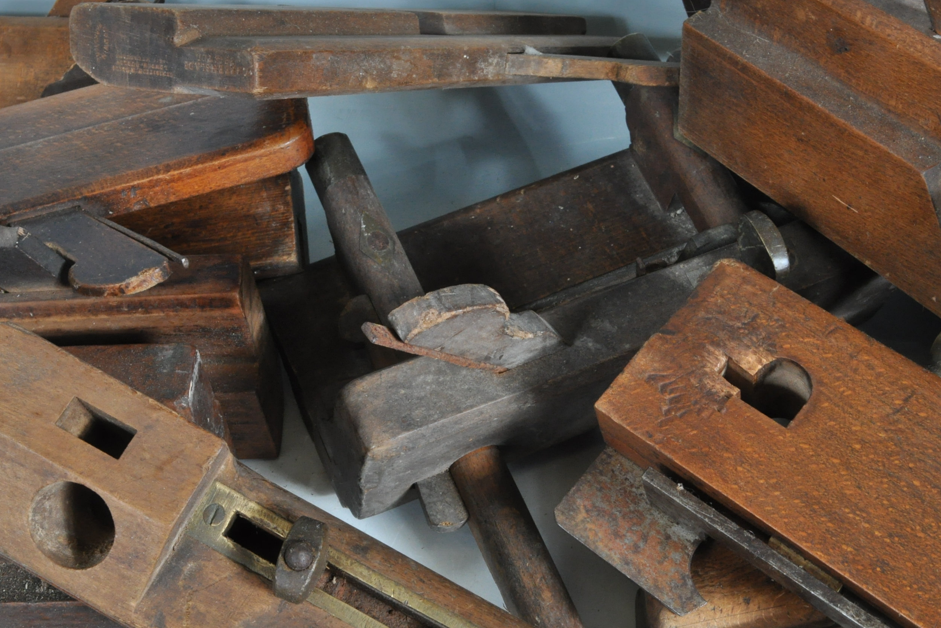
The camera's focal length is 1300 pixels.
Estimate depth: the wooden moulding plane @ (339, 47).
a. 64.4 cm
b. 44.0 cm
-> b. 44.0 cm
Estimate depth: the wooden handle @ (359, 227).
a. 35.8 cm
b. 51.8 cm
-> b. 51.8 cm
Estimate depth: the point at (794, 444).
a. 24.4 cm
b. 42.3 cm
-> b. 42.3 cm
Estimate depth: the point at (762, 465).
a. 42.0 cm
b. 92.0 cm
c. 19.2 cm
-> a. 42.0 cm
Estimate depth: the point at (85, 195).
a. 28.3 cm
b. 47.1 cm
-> b. 47.1 cm
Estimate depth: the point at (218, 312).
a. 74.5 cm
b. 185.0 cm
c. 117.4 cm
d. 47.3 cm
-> d. 47.3 cm
